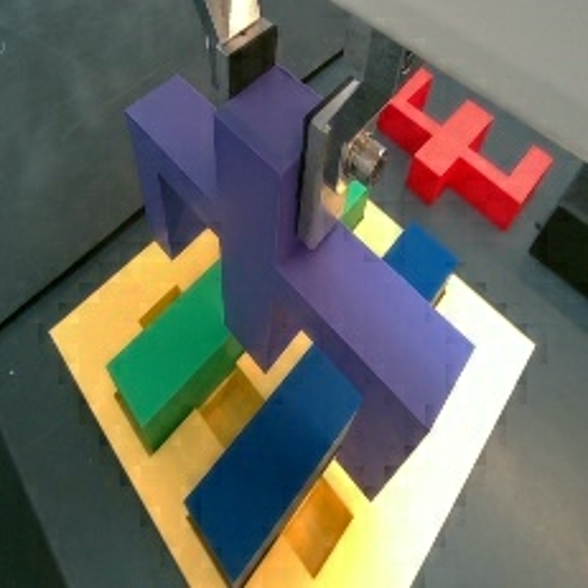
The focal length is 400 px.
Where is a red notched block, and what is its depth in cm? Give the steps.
Pixel: (446, 154)
Edges: (424, 200), (485, 112)
Apparent span = √((485 − 424)² + (200 − 112)²) = 107 px
Physical span ≈ 10.1 cm
Distance from the camera = focal length × physical span / apparent span = 400 × 10.1 / 107 = 37.8 cm
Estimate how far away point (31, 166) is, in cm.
32.8
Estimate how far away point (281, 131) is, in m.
0.127
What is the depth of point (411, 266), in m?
0.257
